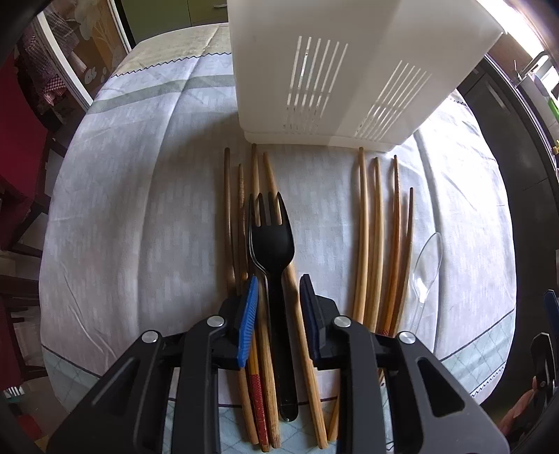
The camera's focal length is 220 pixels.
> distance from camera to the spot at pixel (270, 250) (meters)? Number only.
0.128
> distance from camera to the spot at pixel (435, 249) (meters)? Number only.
0.150
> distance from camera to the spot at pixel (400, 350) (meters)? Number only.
0.060
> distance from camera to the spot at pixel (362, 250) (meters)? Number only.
0.142
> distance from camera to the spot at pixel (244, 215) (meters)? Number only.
0.142
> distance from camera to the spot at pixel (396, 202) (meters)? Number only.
0.154
